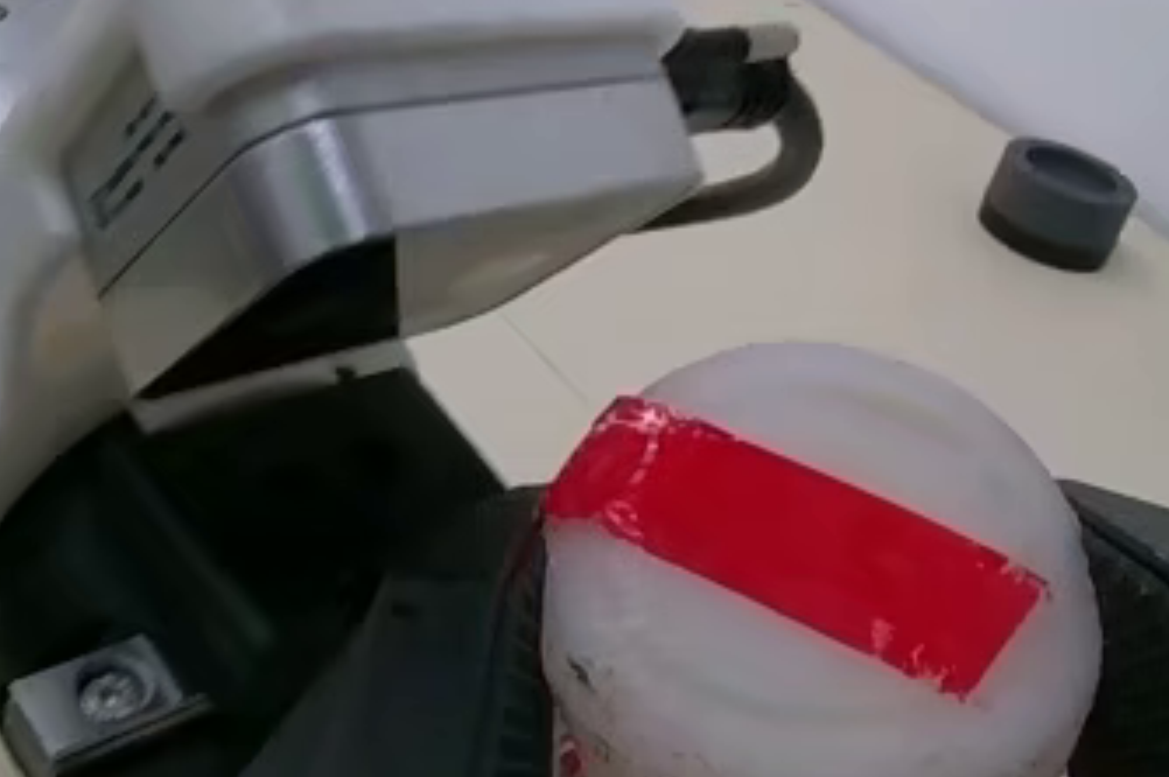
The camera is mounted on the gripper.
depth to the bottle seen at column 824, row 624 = 8 cm.
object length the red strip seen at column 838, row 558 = 3 cm.
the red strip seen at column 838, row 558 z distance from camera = 8 cm.
